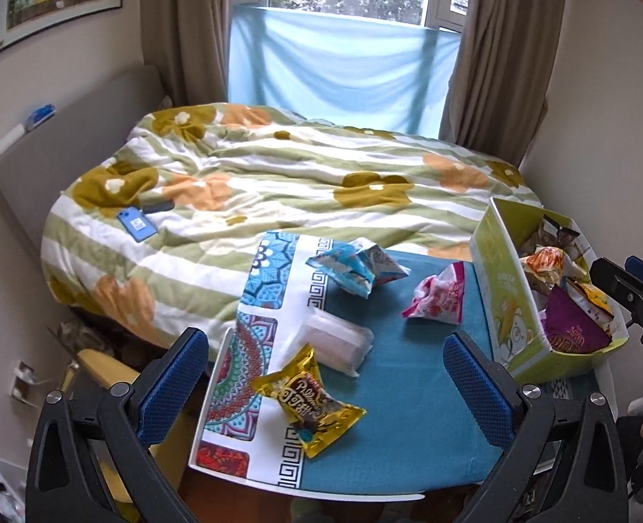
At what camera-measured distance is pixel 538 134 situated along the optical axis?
1015 mm

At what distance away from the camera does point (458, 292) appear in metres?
0.384

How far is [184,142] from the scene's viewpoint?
3.041 ft

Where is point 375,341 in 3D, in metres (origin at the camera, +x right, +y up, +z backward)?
(0.074, -0.111, -0.374)

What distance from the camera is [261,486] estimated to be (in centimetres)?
23.5

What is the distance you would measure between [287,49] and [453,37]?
0.877 meters

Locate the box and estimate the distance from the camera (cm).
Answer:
[504, 291], 33.9 cm

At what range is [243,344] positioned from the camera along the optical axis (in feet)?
1.182

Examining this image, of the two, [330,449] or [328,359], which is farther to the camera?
[328,359]

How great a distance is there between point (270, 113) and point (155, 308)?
0.985 meters

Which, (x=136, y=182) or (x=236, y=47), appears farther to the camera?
(x=236, y=47)

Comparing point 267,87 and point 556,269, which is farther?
point 267,87

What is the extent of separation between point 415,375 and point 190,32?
153.5 centimetres

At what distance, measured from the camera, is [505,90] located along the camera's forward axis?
0.996 meters

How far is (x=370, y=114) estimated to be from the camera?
134.9 centimetres

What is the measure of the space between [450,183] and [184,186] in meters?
0.943

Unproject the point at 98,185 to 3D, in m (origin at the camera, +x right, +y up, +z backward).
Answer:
(-0.714, 0.235, -0.649)

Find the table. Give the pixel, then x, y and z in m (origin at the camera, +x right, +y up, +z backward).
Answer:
(408,409), at (0.110, -0.190, -0.308)

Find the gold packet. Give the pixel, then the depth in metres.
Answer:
[311, 398], 0.274 metres

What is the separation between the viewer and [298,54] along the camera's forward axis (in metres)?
1.147
